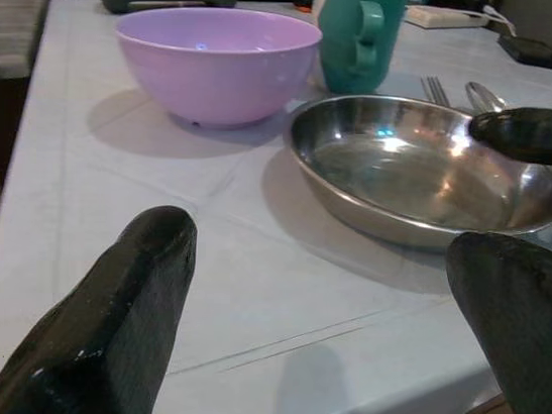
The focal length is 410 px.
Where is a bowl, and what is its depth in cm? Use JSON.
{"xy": [224, 68], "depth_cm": 23.8}
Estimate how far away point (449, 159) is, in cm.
28.0
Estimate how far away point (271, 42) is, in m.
0.331
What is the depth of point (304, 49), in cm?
25.2
